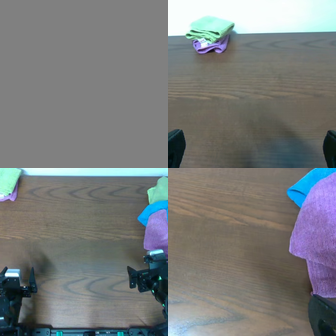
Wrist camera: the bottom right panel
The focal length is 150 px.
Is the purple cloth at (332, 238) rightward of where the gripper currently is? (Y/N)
Y
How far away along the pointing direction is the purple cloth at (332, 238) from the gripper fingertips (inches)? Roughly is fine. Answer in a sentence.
The axial distance from the jaws to the purple cloth at (332, 238) is 7 in.
